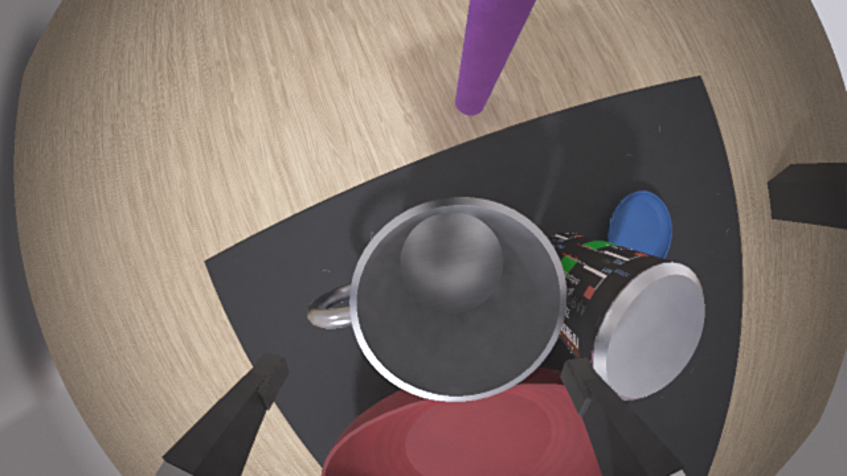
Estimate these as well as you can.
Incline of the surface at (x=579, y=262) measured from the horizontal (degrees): 90
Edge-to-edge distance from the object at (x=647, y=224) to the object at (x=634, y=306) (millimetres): 8
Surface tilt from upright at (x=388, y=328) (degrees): 3
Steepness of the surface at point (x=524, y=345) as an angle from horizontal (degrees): 89
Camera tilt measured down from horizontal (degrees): 82
